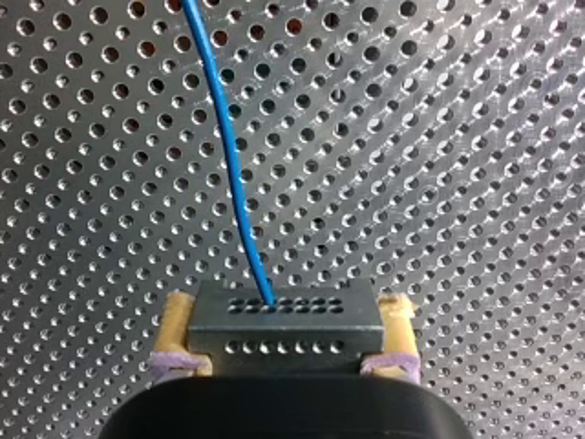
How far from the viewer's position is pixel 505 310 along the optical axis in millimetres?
389

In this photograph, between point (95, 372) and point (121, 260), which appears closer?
point (121, 260)

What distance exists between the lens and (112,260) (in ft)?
1.180

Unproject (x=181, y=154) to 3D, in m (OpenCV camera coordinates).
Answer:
(-0.066, -0.039, 0.327)

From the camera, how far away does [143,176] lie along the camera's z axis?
333mm

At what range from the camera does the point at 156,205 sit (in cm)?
34.2

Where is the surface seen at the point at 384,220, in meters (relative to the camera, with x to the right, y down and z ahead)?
(0.059, 0.001, 0.353)

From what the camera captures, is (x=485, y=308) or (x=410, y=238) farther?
(x=485, y=308)

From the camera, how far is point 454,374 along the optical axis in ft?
1.365

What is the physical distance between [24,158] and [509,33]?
0.935 ft

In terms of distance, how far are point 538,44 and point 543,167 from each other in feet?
0.241

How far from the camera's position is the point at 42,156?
32.5 centimetres

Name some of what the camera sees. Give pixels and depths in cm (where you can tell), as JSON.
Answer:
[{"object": "blue cable", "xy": [233, 165]}, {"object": "connector", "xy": [284, 333], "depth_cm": 11.1}, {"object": "tabletop", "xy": [483, 183], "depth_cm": 34.3}]

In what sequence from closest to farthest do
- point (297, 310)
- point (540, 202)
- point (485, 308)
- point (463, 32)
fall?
point (297, 310) < point (463, 32) < point (540, 202) < point (485, 308)

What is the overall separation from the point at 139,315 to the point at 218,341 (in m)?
0.287

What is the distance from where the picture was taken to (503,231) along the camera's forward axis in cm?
35.9

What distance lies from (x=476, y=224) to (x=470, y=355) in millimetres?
111

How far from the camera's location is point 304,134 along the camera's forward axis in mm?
330
